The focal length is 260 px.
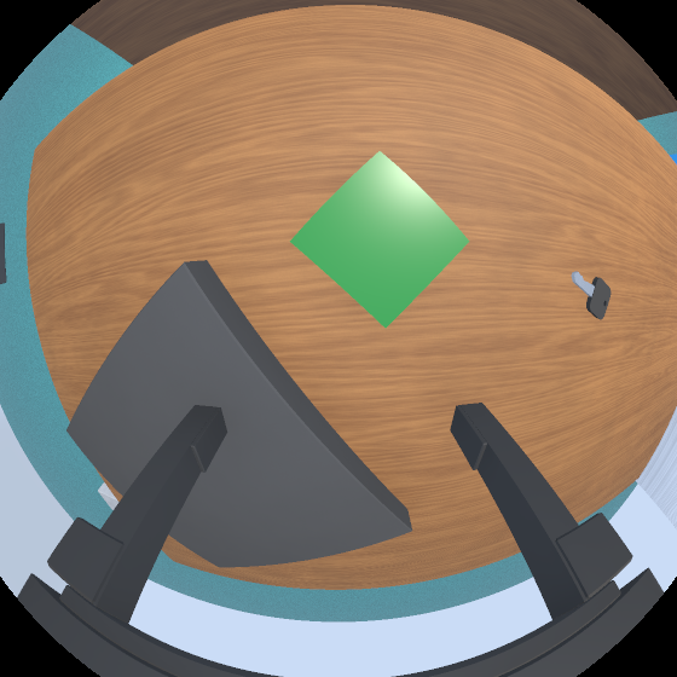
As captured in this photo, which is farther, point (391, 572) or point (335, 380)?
point (391, 572)

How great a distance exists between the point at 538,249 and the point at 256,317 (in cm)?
15.0

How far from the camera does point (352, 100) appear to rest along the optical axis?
0.083 m

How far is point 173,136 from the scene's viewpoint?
8.5 centimetres

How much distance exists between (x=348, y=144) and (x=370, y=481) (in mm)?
175

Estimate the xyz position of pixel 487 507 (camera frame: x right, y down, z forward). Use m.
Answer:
(0.132, 0.149, 0.166)

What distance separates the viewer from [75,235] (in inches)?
3.85

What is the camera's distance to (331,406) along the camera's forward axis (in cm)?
13.0

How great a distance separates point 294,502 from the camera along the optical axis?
127mm

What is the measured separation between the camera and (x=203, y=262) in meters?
0.102

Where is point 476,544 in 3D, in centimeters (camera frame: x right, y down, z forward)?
(15.4, 23.0, 19.2)

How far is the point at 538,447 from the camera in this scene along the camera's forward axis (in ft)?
0.476

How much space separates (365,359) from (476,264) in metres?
0.071

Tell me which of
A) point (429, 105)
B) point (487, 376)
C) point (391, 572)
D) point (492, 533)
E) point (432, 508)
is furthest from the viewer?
point (391, 572)

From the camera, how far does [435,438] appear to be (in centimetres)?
13.7

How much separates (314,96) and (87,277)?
17.1cm

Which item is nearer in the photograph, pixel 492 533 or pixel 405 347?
pixel 405 347

